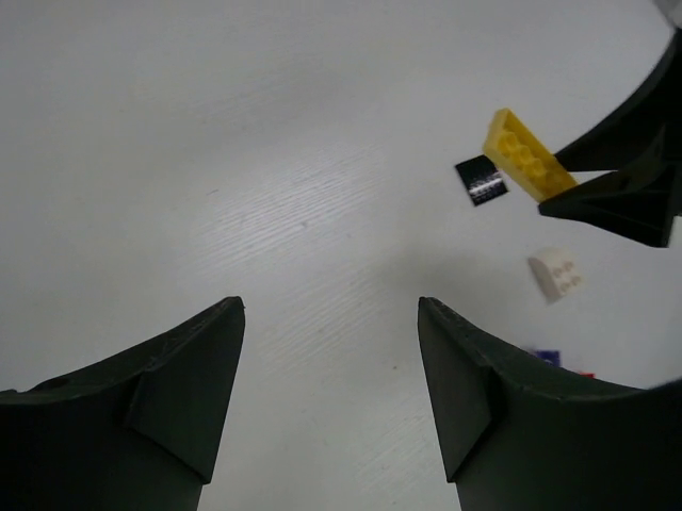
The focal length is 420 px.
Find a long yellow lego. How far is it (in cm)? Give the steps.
Pixel: (513, 148)
Opposite edges: (508, 175), (542, 143)
Size in the image = √((542 - 508)² + (175 - 143)²) = 47 px
Actual size ≈ 3.3 cm
Depth = focal length × actual size / size in the image = 420 × 3.3 / 47 = 29.5 cm
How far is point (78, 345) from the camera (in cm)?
29.6
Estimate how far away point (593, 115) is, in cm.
50.7
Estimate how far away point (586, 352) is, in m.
0.43
